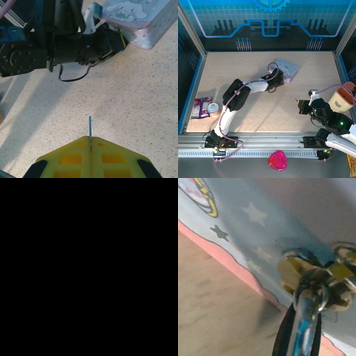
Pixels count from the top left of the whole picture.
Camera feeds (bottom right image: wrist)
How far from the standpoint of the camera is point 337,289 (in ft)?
0.217

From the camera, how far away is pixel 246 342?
10.5cm

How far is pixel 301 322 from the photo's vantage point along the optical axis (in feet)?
0.227

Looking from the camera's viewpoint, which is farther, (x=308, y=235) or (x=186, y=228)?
(x=186, y=228)

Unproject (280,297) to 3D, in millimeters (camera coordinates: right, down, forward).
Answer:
(5, 11, 101)

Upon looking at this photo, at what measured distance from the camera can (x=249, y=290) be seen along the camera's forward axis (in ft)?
0.358

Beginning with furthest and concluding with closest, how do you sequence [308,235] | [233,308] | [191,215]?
[233,308] → [191,215] → [308,235]

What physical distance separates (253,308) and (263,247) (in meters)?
0.040

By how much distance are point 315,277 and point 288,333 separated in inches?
0.81

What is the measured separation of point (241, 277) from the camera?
4.21 inches

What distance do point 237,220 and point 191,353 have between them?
53 mm

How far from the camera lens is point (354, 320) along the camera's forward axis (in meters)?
0.079

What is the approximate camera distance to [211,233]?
0.289 ft

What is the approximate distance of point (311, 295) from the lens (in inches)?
2.71

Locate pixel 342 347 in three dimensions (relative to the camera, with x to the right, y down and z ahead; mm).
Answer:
(30, 32, 108)
